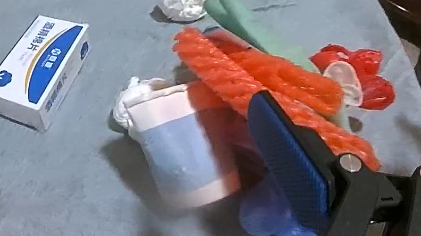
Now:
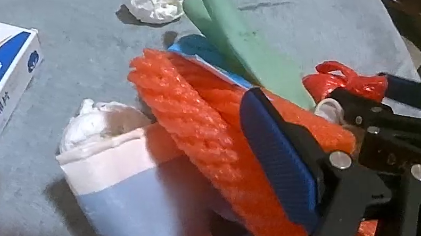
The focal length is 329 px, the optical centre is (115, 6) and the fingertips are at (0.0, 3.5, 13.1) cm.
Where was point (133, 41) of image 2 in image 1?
[165, 35]
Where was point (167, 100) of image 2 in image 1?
[204, 58]
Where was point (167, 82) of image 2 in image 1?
[203, 46]
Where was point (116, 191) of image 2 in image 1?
[168, 128]
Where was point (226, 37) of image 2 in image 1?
[240, 25]
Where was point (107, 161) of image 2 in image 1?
[161, 105]
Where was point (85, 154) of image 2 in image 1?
[146, 99]
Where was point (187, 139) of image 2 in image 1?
[220, 81]
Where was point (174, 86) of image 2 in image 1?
[209, 49]
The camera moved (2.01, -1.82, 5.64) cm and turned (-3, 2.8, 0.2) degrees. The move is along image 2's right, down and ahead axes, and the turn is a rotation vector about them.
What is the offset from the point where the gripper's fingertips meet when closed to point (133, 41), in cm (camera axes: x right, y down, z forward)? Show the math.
Same point in image 1: (165, 35)
Lens distortion: small
Corrected for the turn = (165, 35) rotated by (3, -2.8, -0.2) degrees = (149, 17)
Disparity in y = 17 − 41 = -24 px
Pixels from centre = 17 − 6 = 11 px
Depth = (focal length × move down − pixels from centre × move ahead) / disparity = (329 × (-1.82) − 11 × 5.64) / (-24) = (-598.78 − 62.04) / (-24) = -660.82 / (-24) = 27.5 cm
Right of the camera = (x − centre x) × depth / focal length = (133 − 115) × 27.5 / 329 = 1.5 cm
Down from the camera = (y − centre y) × depth / focal length = (41 − 6) × 27.5 / 329 = 2.9 cm
Offset = (right, down, depth) − fingertips = (1.5, 2.9, 27.5) − (0.0, 3.5, 13.1) = (1.5, -0.6, 14.4) cm
If I closed now, would that point be between the fingertips? no
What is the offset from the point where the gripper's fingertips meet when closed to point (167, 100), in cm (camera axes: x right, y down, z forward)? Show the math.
Same point in image 1: (204, 58)
Lens distortion: small
Corrected for the turn = (204, 58) rotated by (3, -2.8, -0.2) degrees = (187, 40)
Disparity in y = 40 − 100 = -60 px
Pixels from centre = 40 − 6 = 34 px
Depth = (focal length × move down − pixels from centre × move ahead) / disparity = (329 × (-1.82) − 34 × 5.64) / (-60) = (-598.78 − 191.76) / (-60) = -790.54 / (-60) = 13.2 cm
Right of the camera ≈ 2.2 cm
Down from the camera ≈ 4.0 cm
Offset = (right, down, depth) − fingertips = (2.2, 4.0, 13.2) − (0.0, 3.5, 13.1) = (2.2, 0.5, 0.1) cm
If I closed now, would that point be between the fingertips? maybe
